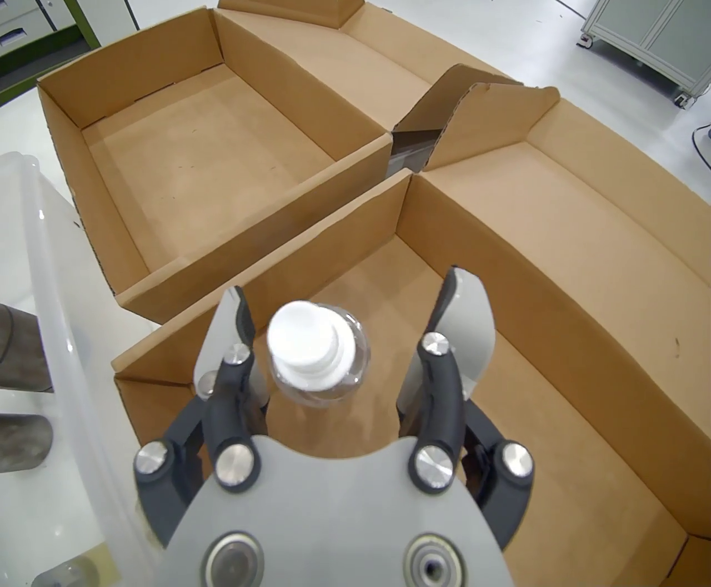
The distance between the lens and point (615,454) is 16 centimeters.
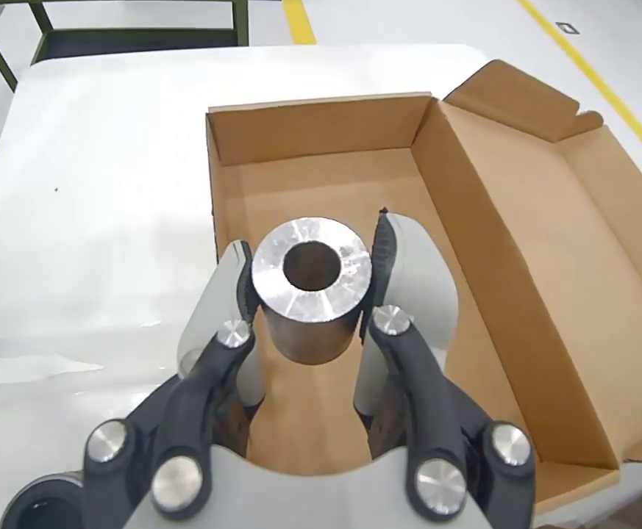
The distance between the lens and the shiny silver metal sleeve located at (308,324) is 10 centimeters.
